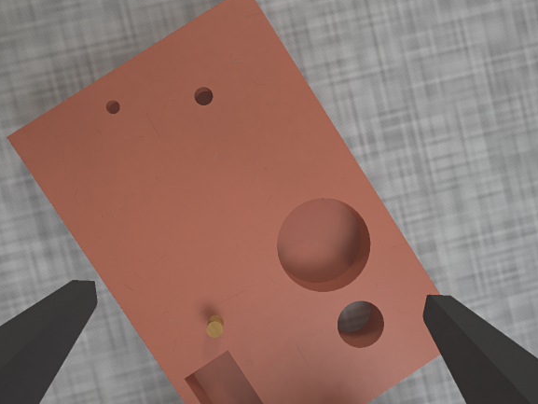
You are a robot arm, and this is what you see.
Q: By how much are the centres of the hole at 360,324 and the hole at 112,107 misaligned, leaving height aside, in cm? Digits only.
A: 15.3
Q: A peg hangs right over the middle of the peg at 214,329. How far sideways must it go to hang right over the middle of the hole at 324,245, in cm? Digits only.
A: 6.2
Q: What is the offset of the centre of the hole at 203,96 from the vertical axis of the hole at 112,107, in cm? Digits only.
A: 4.1
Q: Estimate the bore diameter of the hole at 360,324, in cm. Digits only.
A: 2.2
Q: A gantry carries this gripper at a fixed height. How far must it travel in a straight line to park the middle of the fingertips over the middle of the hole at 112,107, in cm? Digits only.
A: 9.3
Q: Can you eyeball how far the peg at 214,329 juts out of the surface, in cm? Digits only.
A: 0.7
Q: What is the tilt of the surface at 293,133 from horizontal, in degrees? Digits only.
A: 0
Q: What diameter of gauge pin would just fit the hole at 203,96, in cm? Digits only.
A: 0.8
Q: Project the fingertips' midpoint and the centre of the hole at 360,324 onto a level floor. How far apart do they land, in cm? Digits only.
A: 6.1
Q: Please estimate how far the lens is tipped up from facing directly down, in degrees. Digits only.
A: 7
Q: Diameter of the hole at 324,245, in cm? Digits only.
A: 4.4
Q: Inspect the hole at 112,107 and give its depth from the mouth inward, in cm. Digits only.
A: 0.4
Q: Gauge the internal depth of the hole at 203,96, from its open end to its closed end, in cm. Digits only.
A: 0.8
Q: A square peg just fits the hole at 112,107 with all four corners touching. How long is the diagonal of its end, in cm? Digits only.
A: 0.6
